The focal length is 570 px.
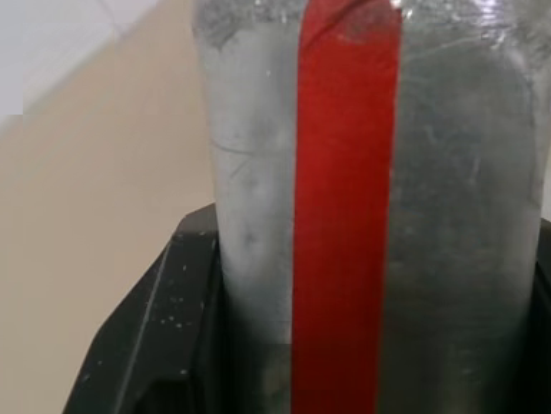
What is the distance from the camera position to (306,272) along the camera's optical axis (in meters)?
0.06

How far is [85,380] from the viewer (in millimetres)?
60

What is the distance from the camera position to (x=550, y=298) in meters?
0.06

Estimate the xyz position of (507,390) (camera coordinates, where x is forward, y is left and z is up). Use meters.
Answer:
(0.067, -0.028, -0.022)

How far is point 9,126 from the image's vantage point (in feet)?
1.63

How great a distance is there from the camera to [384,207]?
56mm

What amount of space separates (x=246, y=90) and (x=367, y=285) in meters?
0.02

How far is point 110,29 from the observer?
21.25 inches

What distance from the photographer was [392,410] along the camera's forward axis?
0.205 feet

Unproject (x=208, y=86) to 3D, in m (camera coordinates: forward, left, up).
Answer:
(0.064, 0.008, 0.014)

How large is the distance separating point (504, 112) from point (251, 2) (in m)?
0.03

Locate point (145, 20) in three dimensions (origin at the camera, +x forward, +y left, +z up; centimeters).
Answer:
(54.1, 12.5, 18.0)

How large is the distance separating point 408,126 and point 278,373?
32mm

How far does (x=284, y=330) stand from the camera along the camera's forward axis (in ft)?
0.21

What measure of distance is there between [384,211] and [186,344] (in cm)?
2.5

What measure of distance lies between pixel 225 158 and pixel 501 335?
3.7 cm

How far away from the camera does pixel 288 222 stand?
0.06m

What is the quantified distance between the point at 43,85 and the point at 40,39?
0.04 metres
